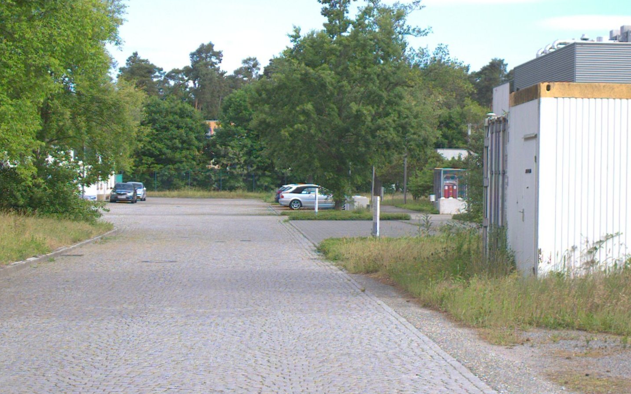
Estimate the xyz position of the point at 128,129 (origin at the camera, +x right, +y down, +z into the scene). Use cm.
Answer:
(-582, -211, 4687)

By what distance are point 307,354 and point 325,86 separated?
59770mm

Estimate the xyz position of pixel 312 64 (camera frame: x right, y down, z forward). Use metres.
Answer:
(-0.13, -6.33, 72.49)

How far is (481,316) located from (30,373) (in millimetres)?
6322

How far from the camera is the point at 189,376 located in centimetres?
1204

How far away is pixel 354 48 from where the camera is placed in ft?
241

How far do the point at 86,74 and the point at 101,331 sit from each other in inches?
933

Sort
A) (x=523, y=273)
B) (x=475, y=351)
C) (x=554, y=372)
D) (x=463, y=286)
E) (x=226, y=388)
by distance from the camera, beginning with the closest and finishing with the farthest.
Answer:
1. (x=226, y=388)
2. (x=554, y=372)
3. (x=475, y=351)
4. (x=463, y=286)
5. (x=523, y=273)

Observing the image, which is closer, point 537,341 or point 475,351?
point 475,351

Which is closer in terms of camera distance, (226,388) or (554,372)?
(226,388)

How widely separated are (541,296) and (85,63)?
76.0 ft

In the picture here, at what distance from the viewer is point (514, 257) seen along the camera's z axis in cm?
2113

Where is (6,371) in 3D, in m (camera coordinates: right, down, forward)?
(-2.51, 1.41, 12.21)

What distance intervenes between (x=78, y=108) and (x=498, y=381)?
33849 mm

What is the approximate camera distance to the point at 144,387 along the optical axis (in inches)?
446

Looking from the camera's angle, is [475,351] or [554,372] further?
[475,351]

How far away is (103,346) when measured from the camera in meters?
14.3

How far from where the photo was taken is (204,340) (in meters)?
14.8

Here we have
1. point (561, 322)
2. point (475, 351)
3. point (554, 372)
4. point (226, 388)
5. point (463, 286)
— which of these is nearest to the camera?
point (226, 388)

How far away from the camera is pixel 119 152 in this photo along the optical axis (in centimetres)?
4748

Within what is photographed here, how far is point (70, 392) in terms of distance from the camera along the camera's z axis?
11.1 meters

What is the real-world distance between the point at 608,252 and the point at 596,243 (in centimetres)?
19

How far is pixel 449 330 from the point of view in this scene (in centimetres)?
1604
